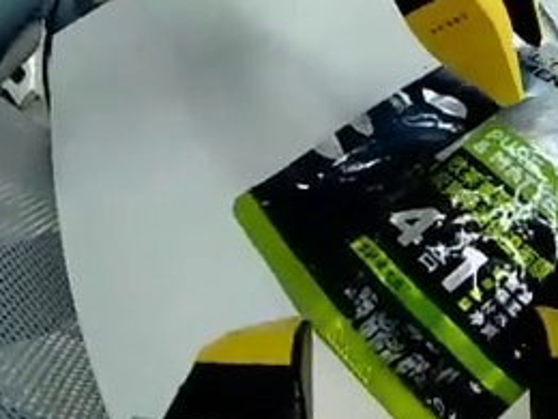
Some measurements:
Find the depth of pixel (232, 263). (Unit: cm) Estimated at 15.8 cm.
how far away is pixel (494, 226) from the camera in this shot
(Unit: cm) 13.0 cm.
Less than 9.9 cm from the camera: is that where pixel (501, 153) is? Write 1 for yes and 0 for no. 0
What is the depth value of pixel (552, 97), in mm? Maybe 150 mm.
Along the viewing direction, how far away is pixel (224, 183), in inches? That's 7.1 in.
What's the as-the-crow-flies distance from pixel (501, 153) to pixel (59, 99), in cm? Somewhere around 25.8 cm.
